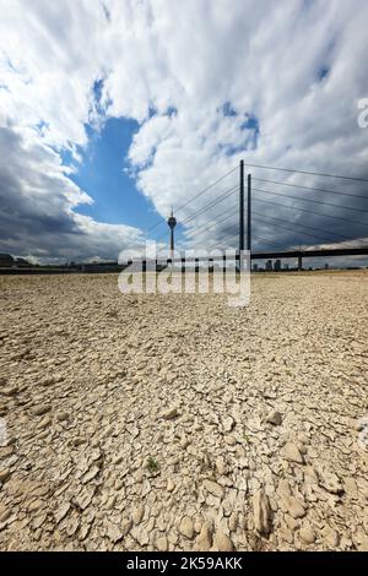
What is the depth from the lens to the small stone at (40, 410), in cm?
330.0
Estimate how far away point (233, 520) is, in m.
1.966
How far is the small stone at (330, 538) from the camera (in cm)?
184.7
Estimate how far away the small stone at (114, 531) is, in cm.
189.5
